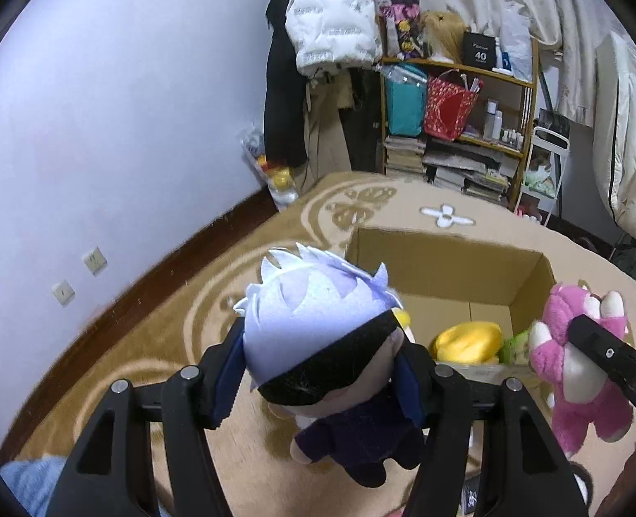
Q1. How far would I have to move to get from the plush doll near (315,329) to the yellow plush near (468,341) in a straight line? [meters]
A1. approx 0.21 metres

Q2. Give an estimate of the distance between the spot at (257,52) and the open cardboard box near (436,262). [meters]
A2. My estimate is 1.28 metres.

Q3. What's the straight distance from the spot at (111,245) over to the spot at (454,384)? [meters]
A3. I get 1.14 metres.

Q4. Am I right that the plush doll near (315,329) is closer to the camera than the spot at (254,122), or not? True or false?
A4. True

